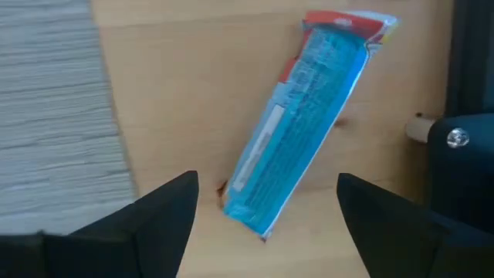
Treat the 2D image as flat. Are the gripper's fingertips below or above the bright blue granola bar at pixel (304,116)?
The gripper's fingertips appear below the bright blue granola bar at pixel (304,116) in the 2D image.

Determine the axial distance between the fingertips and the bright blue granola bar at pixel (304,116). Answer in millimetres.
I'd say 15 millimetres.

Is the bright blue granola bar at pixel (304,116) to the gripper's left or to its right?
Right, that's it.

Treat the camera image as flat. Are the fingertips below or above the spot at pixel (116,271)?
In the camera image, the fingertips are above the spot at pixel (116,271).

